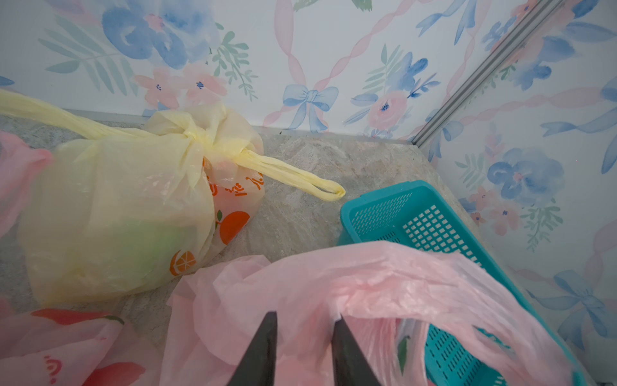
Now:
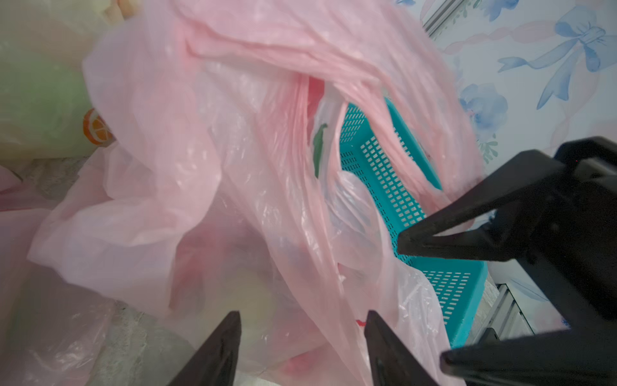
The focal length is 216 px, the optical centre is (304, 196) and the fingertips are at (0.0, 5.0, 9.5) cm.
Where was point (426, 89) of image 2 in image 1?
[502, 322]
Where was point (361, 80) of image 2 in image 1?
[453, 321]
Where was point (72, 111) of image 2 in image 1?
[164, 256]
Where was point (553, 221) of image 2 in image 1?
out of view
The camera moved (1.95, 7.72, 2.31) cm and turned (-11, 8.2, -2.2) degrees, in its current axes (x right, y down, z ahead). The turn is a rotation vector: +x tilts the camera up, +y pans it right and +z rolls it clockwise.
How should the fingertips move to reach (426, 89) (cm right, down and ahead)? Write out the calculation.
Same point in image 1: (502, 322)
Lens distortion: small
Corrected for the turn = (502, 322) rotated by (11, -8.2, 2.2) degrees = (435, 267)
Shift in y = 267 − 89 = 178 px
Pixels from centre = 267 − 196 = 71 px
Depth = (focal length × move down − pixels from centre × move ahead) ÷ shift = (216 × 7.72 − 71 × 2.31) ÷ 178 = (1667.52 − 164.01) ÷ 178 = 1503.51 ÷ 178 = 8.4 cm
Right of the camera ≈ 4.8 cm
Down from the camera ≈ -3.9 cm
Offset = (right, down, depth) − fingertips = (4.8, -3.9, 8.4) − (0.0, 5.0, 9.5) = (4.8, -8.9, -1.1) cm
Between the fingers? no
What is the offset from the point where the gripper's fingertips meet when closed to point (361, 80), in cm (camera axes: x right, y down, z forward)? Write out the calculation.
Same point in image 1: (453, 321)
Lens distortion: small, but non-square pixels can throw off triangulation
Depth by eye ≈ 8.7 cm
Right of the camera ≈ 2.3 cm
Down from the camera ≈ -4.4 cm
Offset = (right, down, depth) − fingertips = (2.3, -4.4, 8.7) − (0.0, 5.0, 9.5) = (2.3, -9.4, -0.8) cm
Between the fingers? no
